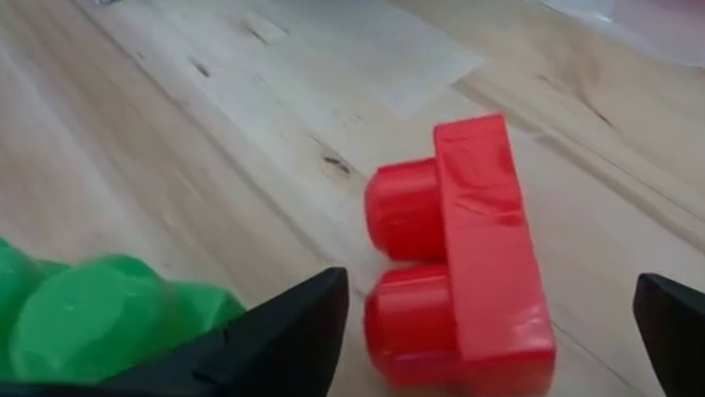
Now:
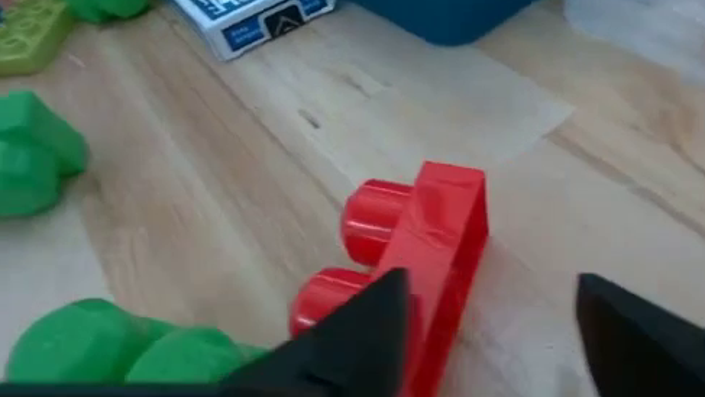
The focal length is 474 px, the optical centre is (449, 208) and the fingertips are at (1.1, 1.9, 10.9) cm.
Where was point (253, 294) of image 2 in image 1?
[127, 250]
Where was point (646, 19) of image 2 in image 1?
out of view
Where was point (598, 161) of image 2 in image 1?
[505, 111]
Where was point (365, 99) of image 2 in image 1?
[263, 46]
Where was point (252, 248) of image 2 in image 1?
[126, 202]
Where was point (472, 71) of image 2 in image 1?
[380, 20]
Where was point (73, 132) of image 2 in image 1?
out of view
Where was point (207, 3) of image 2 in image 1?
out of view
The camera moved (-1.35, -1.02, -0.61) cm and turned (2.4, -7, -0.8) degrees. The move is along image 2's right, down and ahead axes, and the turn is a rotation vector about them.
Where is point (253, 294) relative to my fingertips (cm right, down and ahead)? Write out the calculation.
In image 1: (127, 250)
Lens distortion: small
Without the rotation = (127, 250) rotated by (-2.4, 7, 0.8) degrees = (204, 263)
Shift in x = 204 − 253 = -49 px
Pixels from centre = 204 − 449 = -245 px
Depth = (focal length × move right − pixels from centre × move ahead) ÷ shift = (474 × (-1.35) − (-245) × (-0.61)) ÷ (-49) = (-639.9 − 149.45) ÷ (-49) = -789.35 ÷ (-49) = 16.1 cm
Right of the camera = (x − centre x) × depth ÷ focal length = (253 − 449) × 16.1 ÷ 474 = -6.7 cm
Down from the camera = (y − centre y) × depth ÷ focal length = (294 − 208) × 16.1 ÷ 474 = 2.9 cm
From the fingertips = (right, down, depth) − fingertips = (-6.7, 2.9, 16.1) − (1.1, 1.9, 10.9) = (-7.8, 1.0, 5.2) cm
If I closed now, would that point be between the fingertips? no
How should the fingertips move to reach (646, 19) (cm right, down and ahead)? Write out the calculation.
In image 1: out of view, so can't triangulate
Estimated depth ≈ 21.8 cm
Right of the camera = (x − centre x) × depth ÷ focal length = (646 − 449) × 21.8 ÷ 474 = 9.1 cm
Down from the camera = (y − centre y) × depth ÷ focal length = (19 − 208) × 21.8 ÷ 474 = -8.7 cm
From the fingertips = (right, down, depth) − fingertips = (9.1, -8.7, 21.8) − (1.1, 1.9, 10.9) = (8.0, -10.6, 10.9) cm
If I closed now, would that point be between the fingertips? no
